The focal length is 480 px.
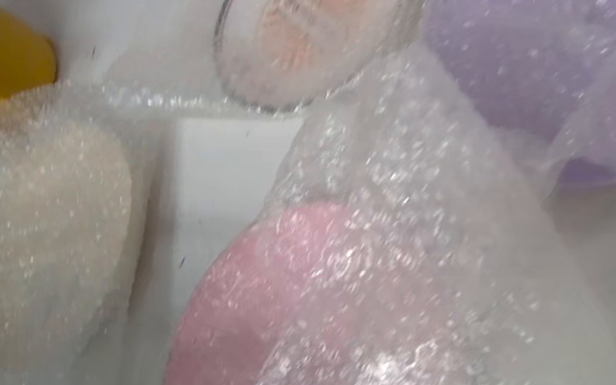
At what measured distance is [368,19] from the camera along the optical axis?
1.197 ft

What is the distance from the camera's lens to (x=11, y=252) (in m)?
0.47

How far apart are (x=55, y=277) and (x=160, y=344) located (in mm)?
100

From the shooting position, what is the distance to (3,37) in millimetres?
564

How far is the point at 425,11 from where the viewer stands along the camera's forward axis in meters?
0.31

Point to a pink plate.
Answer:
[234, 351]

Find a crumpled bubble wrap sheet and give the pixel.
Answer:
[427, 245]

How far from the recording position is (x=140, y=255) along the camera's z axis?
440 millimetres

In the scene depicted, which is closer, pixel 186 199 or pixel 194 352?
pixel 194 352

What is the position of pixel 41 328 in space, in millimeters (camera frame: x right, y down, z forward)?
(-188, 96, 422)

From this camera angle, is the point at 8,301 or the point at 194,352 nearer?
the point at 194,352

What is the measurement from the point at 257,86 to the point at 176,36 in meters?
0.10

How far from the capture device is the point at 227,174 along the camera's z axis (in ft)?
1.35

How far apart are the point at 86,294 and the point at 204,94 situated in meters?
0.16

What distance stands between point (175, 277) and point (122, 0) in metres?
0.33

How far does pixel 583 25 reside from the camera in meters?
0.25

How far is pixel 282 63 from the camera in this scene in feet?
1.31

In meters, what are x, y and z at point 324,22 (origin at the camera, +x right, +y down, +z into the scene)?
(0.017, -0.125, 0.395)
